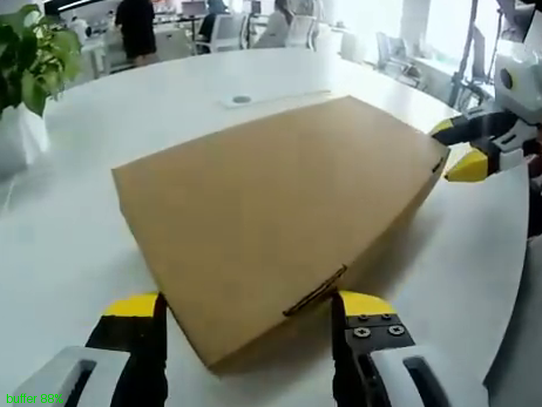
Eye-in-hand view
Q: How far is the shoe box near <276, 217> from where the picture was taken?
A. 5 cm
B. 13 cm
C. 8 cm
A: B
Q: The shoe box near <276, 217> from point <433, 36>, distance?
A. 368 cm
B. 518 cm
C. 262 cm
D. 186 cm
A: B
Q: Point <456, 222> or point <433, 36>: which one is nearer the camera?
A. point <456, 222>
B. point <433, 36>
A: A
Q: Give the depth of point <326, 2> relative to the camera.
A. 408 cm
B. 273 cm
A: A
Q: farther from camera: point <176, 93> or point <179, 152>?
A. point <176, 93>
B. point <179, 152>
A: A
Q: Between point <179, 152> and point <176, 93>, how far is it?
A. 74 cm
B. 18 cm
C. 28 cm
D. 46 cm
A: D
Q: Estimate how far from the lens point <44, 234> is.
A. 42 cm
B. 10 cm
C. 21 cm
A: C
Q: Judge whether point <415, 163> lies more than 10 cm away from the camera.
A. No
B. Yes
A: B
